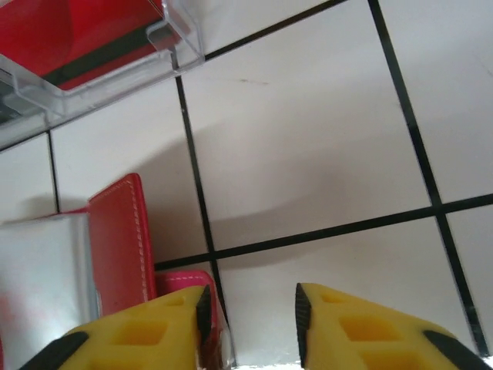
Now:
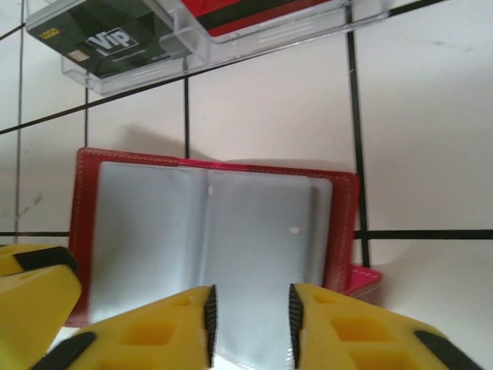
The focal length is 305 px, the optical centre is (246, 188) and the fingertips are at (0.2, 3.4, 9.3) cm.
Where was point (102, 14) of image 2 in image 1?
out of view
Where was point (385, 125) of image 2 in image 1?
[215, 155]
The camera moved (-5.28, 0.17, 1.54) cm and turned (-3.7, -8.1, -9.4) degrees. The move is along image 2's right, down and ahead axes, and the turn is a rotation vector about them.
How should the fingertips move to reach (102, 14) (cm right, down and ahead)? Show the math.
Match in image 1: out of view, so can't triangulate
Depth ≈ 16.0 cm
Right of the camera = (x - centre x) * depth / focal length = (102 - 246) * 16.0 / 305 = -7.6 cm
Down from the camera = (y - centre y) * depth / focal length = (14 - 188) * 16.0 / 305 = -9.1 cm
From the fingertips = (right, down, depth) - fingertips = (-7.6, -9.1, 16.0) - (0.2, 3.4, 9.3) = (-7.8, -12.5, 6.7) cm
Between the fingers? no
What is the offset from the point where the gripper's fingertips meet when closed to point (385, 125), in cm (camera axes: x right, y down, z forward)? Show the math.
Match in image 1: (215, 155)
Lens distortion: small
Corrected for the turn = (215, 155) rotated by (3.7, 8.1, 9.4) degrees = (265, 134)
Shift in x = 265 - 385 = -120 px
Pixels from centre = 265 - 246 = 19 px
Depth = (focal length * move right - pixels from centre * move ahead) / shift = (305 * (-5.28) - 19 * 1.54) / (-120) = (-1610.4 - 29.26) / (-120) = -1639.66 / (-120) = 13.7 cm
Right of the camera = (x - centre x) * depth / focal length = (385 - 246) * 13.7 / 305 = 6.2 cm
Down from the camera = (y - centre y) * depth / focal length = (125 - 188) * 13.7 / 305 = -2.8 cm
From the fingertips = (right, down, depth) - fingertips = (6.2, -2.8, 13.7) - (0.2, 3.4, 9.3) = (6.0, -6.2, 4.4) cm
Between the fingers? no
